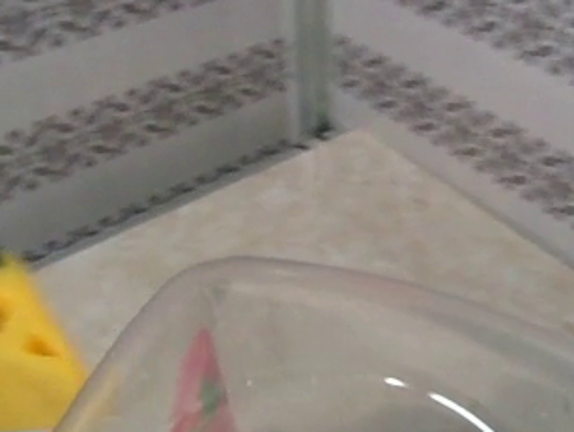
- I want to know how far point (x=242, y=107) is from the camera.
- 842mm
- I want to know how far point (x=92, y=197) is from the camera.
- 783mm
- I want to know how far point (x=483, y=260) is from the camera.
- 672mm
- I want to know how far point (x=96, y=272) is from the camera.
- 689mm
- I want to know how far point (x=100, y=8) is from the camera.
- 683mm
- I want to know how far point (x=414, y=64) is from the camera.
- 734mm
